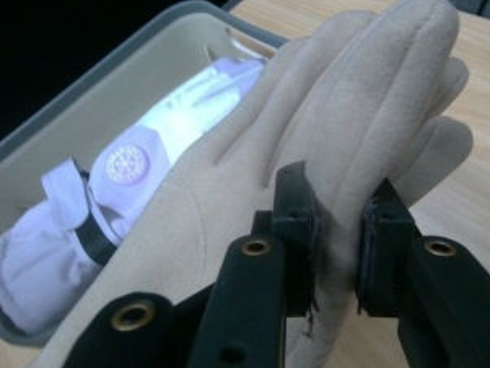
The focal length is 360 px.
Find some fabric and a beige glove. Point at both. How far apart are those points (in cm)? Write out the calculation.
Fabric: at (54, 251), depth: about 23.0 cm
Beige glove: at (347, 100), depth: about 8.5 cm
Gap across the image: about 18.2 cm
Depth gap = 23.0 - 8.5 = 14.5 cm
Total distance = sqrt(gap across the image^2 + depth gap^2) = sqrt(18.2^2 + 14.5^2) = 23.3 cm
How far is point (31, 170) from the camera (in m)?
0.317
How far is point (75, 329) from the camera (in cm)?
10.8
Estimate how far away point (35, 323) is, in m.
0.211
